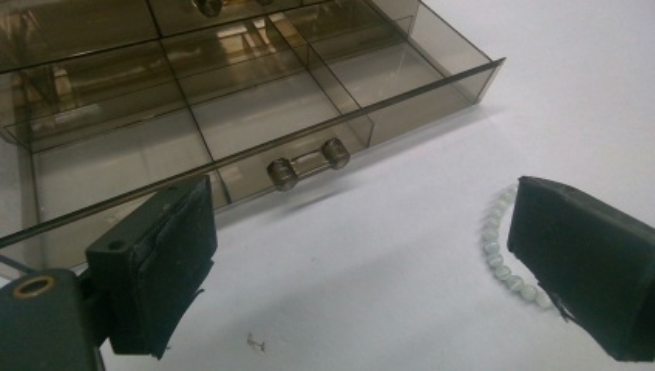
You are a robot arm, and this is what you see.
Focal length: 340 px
Point (302, 354) and the small bar handle at (308, 163): distance? Use centimetres. No need to be exact. Return JSON.
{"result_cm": 7}

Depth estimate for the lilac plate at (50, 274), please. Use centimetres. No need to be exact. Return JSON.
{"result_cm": null}

Distance of point (19, 139) from camera < 23 centimetres? Return JSON.
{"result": true}

What is the Euclidean distance between point (17, 251) and point (600, 20)? Use centimetres. No need to be exact. Return JSON.
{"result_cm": 38}

